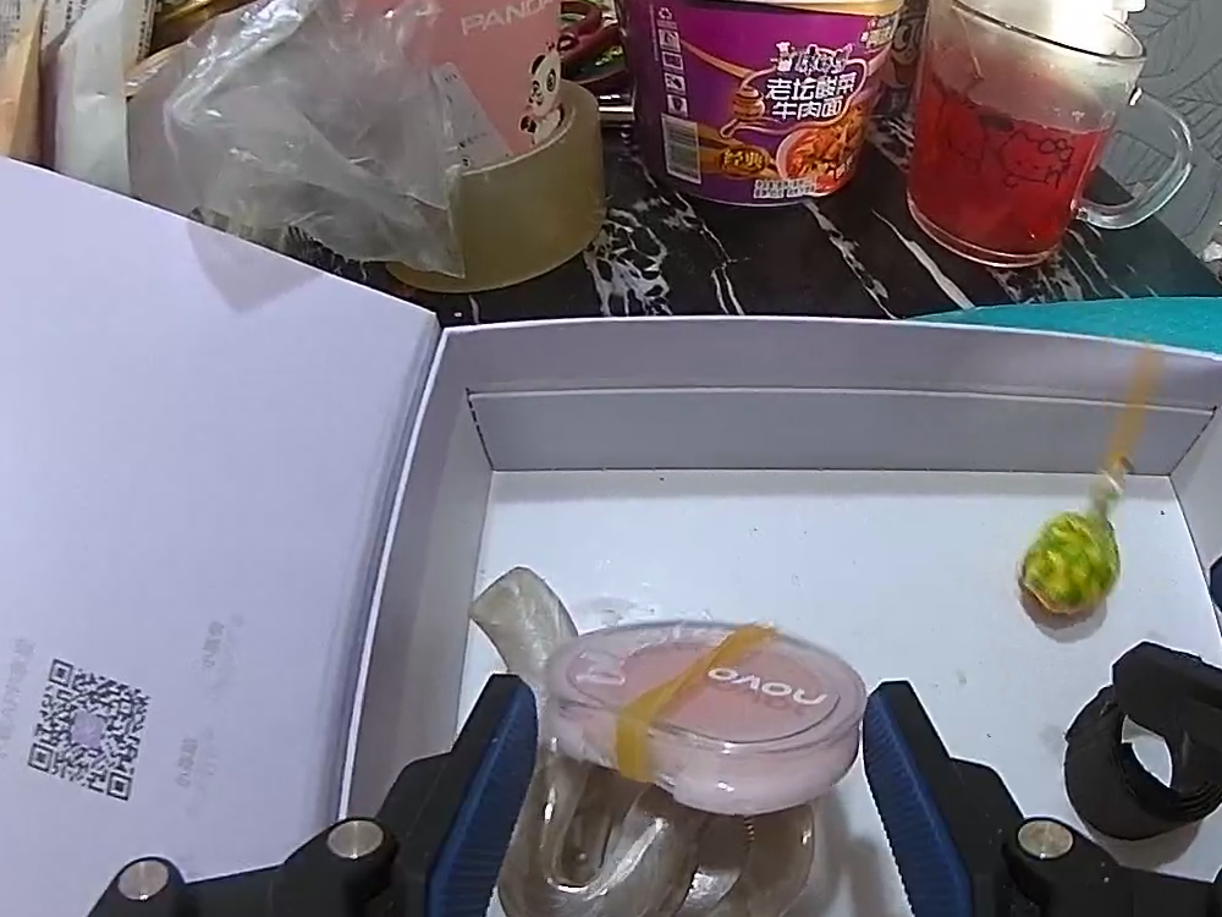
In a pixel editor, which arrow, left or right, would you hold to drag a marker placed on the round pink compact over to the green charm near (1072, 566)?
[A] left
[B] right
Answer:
[B]
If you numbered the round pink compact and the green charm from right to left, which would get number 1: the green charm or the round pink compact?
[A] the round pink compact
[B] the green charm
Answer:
[B]
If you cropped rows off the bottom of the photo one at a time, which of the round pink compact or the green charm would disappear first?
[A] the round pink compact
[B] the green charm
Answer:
[A]
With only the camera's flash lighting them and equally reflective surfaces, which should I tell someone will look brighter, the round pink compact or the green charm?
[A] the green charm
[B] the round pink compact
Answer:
[B]
